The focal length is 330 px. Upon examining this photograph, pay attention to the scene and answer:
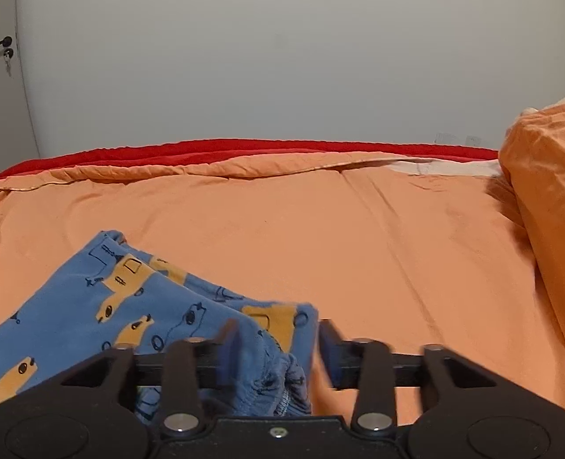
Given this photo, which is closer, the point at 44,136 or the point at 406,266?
the point at 406,266

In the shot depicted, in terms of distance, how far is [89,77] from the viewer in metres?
1.169

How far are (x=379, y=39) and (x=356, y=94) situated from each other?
0.886ft

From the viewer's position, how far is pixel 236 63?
3.955 feet

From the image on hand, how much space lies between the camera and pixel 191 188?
39.5cm

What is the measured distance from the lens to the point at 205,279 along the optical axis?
0.264 meters

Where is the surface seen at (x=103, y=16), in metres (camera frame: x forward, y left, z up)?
(1.026, 0.749, 0.920)

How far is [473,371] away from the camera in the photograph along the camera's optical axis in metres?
0.075

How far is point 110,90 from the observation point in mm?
1217

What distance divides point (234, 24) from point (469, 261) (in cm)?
124.5

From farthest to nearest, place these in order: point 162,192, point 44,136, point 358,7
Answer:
point 44,136 > point 358,7 > point 162,192

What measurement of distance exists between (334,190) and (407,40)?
1168mm

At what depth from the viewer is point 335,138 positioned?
4.582ft

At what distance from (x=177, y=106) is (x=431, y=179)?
1.174m

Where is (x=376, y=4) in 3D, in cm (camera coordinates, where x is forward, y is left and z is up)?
(107.2, -37.7, 92.1)

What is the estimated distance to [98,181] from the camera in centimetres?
44.1

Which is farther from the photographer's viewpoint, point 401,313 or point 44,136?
point 44,136
